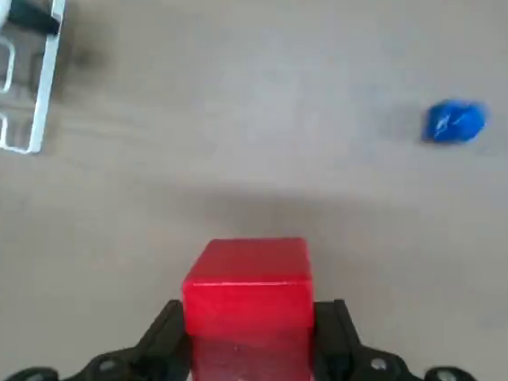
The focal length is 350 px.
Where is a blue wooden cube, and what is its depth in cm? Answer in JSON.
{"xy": [454, 122], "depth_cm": 28.3}
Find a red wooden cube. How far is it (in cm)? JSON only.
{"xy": [248, 298], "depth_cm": 11.8}
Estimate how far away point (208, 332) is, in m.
0.120
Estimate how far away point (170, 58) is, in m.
0.320
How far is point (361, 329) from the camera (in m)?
0.356
